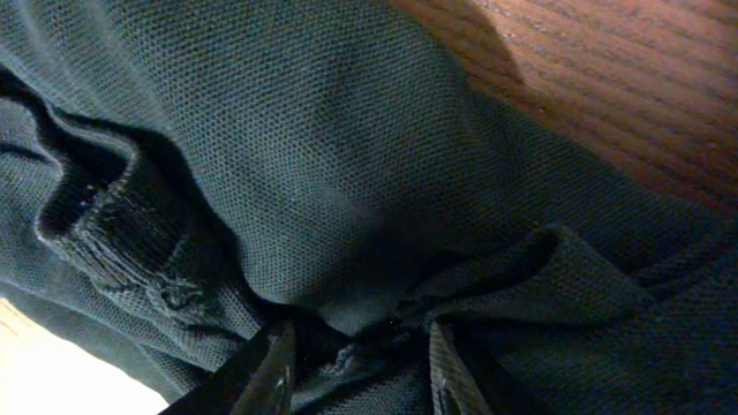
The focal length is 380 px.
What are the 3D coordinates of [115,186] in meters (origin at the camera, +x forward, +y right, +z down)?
(0.090, -0.061, -0.005)

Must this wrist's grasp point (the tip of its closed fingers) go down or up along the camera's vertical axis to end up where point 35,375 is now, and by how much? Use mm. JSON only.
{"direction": "down", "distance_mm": 51}

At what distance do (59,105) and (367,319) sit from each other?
0.320ft

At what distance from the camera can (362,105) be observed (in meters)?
0.079

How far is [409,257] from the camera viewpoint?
93 mm

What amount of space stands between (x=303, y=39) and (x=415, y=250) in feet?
0.175

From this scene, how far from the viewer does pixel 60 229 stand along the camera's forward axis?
0.094 meters

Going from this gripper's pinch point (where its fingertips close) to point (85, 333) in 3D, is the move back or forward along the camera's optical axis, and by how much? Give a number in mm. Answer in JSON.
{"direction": "forward", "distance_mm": 33}

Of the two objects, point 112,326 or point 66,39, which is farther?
point 112,326

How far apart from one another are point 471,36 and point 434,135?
0.90 inches

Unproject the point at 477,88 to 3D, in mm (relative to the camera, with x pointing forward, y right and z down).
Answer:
(83, 25, -26)

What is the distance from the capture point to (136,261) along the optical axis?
93 mm

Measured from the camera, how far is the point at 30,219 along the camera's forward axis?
110mm

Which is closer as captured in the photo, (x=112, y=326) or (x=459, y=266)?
(x=459, y=266)

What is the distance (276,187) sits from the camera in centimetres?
8.7

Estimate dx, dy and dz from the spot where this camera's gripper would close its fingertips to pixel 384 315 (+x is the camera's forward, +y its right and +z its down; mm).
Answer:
(3, 5, -6)

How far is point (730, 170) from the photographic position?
7.2 cm

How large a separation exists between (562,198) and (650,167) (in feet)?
0.059

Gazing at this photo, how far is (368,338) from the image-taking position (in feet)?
0.328

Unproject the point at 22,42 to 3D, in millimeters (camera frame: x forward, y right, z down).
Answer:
(89, -82, -39)

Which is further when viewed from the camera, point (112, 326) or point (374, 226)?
point (112, 326)

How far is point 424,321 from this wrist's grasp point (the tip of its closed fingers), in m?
0.016

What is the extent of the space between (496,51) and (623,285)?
5.7 cm

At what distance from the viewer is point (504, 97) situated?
0.083 meters

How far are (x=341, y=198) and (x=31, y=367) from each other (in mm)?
210
